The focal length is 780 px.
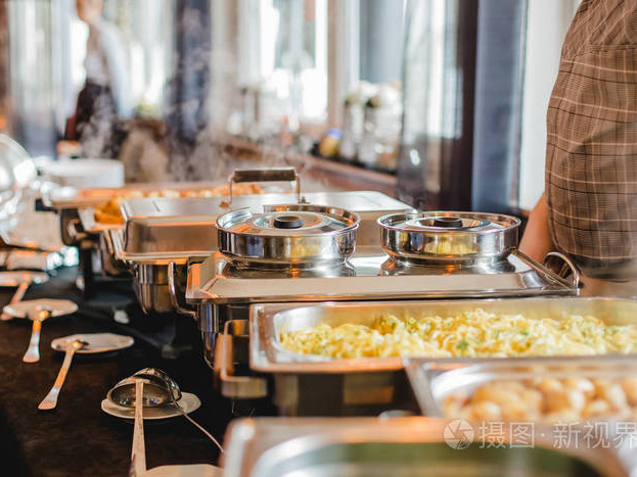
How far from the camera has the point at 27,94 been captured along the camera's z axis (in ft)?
31.1

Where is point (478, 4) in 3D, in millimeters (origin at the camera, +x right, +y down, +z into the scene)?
(499, -733, 2434)

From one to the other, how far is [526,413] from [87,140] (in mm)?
5294

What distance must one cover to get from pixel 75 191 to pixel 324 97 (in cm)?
240

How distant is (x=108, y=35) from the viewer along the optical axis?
5133 millimetres

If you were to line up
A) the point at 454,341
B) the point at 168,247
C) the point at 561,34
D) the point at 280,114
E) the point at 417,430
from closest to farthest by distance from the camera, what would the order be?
the point at 417,430 < the point at 454,341 < the point at 168,247 < the point at 561,34 < the point at 280,114

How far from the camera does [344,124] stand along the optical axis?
4.02 meters

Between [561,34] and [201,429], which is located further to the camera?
[561,34]

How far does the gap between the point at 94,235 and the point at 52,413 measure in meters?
0.75

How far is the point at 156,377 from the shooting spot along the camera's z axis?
1.40 meters

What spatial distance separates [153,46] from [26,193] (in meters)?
4.37

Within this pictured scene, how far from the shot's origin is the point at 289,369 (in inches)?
36.3

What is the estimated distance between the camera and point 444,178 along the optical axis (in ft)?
8.75

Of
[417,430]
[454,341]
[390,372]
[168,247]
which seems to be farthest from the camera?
[168,247]

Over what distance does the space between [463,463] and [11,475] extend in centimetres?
93

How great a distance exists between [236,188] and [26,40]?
8.01 metres

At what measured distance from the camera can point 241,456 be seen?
2.42ft

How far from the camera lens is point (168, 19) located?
19.3 feet

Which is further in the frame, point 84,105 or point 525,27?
point 84,105

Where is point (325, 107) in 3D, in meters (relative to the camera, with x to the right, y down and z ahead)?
(0.04, -0.78, 4.60)

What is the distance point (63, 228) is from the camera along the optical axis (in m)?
2.36

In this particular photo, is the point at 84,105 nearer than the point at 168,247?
No

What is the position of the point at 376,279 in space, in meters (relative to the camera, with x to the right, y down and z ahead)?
(0.10, 0.07, 1.34)
